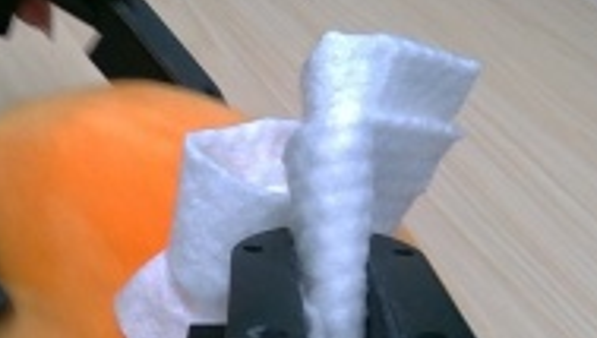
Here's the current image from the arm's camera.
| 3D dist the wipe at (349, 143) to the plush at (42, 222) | 0.063 metres |
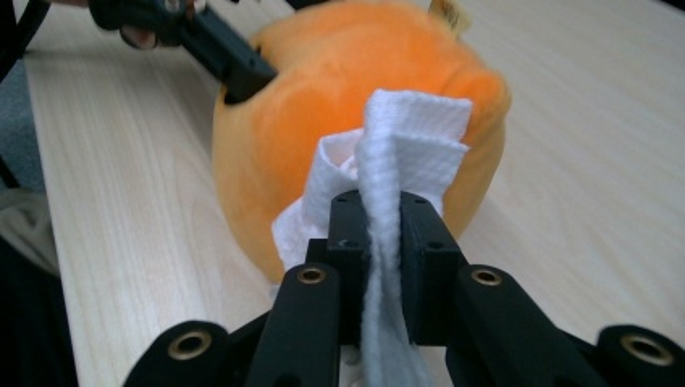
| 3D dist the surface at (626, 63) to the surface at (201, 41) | 0.359 metres |
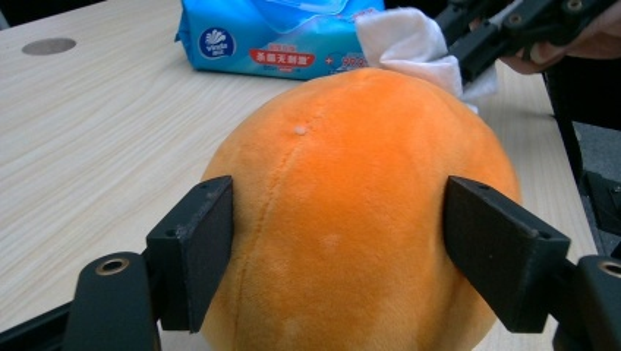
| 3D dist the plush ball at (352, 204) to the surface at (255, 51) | 0.253 metres |
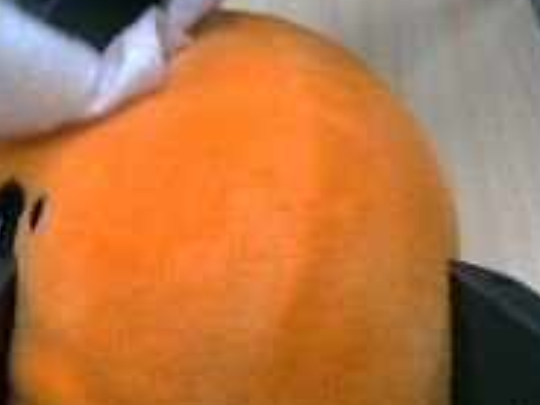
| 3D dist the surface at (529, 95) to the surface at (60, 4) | 0.182 metres |
